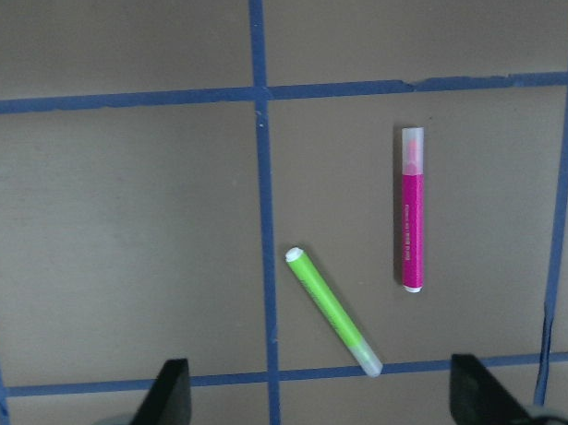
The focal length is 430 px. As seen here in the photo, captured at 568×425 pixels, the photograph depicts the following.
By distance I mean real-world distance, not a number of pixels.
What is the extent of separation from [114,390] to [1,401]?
0.10 m

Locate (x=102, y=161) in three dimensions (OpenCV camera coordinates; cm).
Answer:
(-13.9, -3.9, 32.8)

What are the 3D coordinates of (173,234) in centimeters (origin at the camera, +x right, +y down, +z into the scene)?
(-8.9, 1.8, 34.3)

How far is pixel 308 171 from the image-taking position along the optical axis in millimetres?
333

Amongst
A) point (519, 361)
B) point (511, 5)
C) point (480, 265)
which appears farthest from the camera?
point (519, 361)

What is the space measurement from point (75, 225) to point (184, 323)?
0.12 metres

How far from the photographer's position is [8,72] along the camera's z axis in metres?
0.31

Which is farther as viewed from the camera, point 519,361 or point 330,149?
point 519,361

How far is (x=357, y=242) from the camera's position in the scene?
348mm

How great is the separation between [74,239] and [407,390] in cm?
31.4

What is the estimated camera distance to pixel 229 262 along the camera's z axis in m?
0.35

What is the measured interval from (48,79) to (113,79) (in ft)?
0.15

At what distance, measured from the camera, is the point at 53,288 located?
35.2 cm

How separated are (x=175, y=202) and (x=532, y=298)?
12.24 inches

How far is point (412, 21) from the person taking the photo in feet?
1.01

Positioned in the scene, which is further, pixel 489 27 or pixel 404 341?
pixel 404 341

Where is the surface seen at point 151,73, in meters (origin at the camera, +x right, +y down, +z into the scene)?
(-0.098, -0.102, 0.313)

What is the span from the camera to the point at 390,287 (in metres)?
0.36

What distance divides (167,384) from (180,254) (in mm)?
227

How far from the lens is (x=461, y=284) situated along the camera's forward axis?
359mm

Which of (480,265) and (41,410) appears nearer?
(480,265)

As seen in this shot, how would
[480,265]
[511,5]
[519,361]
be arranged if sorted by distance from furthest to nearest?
[519,361]
[480,265]
[511,5]

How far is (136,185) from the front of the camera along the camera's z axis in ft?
1.09
